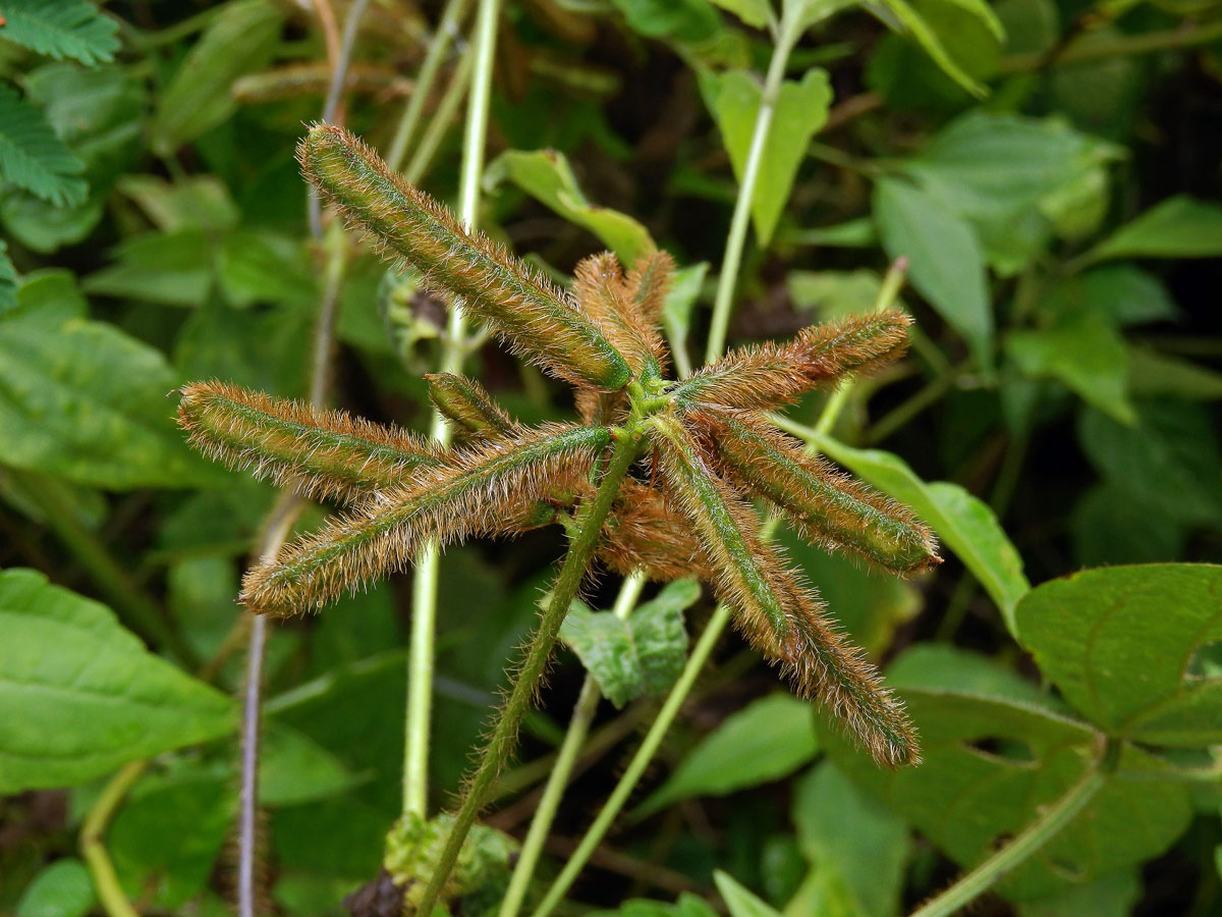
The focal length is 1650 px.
Query: What's the physical length of the young green pod at pixel (428, 514)?
Result: I'd say 1.1 inches.
Query: What's the physical length of the green seed pod at pixel (460, 262)?
Result: I'd say 1.1 inches.
Query: Between the plant stem at pixel (747, 190) and the young green pod at pixel (428, 514), which is at greater depth?
Result: I'd go with the plant stem.
Query: Estimate the young green pod at pixel (428, 514)'s real width, not how big it looks in the image.
Result: I'd put it at 0.2 inches.
Query: Quick check: width of the green seed pod at pixel (460, 262)?
Result: The green seed pod at pixel (460, 262): about 0.2 inches.
